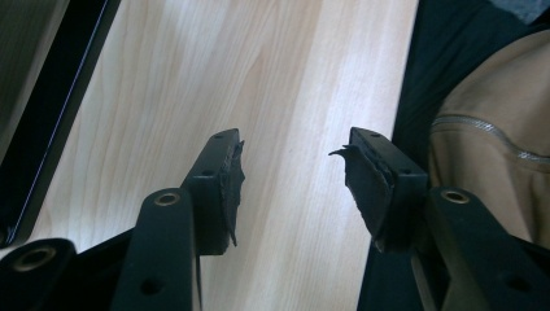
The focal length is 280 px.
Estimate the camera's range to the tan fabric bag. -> 25.2 centimetres.
